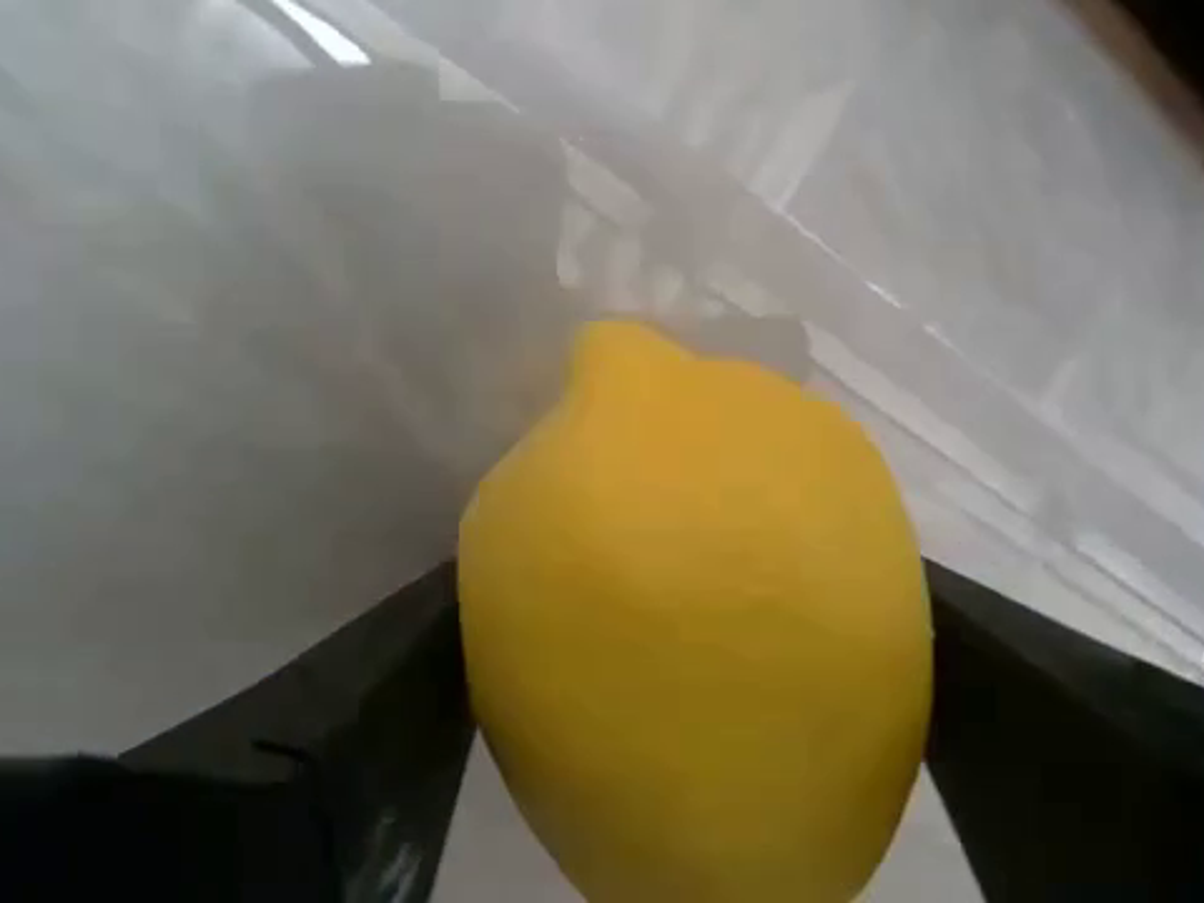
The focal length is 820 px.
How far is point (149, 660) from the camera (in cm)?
10.5
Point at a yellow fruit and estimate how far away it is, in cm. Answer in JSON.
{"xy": [696, 598], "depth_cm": 7.6}
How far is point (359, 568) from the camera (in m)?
0.11
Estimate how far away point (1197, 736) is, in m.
0.06
